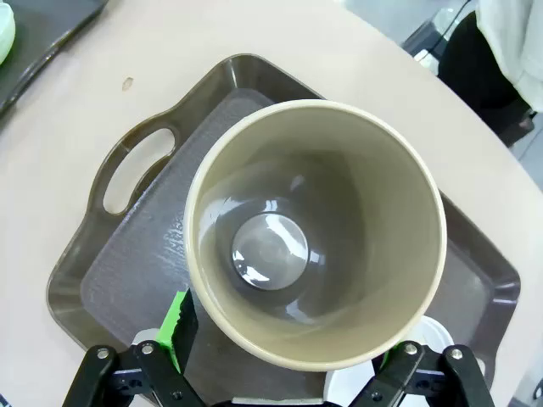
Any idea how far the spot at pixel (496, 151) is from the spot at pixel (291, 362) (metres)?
It's about 0.374 m.
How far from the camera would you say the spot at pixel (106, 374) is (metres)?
Estimated at 0.078 m.
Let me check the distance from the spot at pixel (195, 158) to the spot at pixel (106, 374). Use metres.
I'd say 0.201 m.
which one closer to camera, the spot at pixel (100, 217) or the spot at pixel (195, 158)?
Pretty sure it's the spot at pixel (100, 217).
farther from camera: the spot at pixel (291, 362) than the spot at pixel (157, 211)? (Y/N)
N
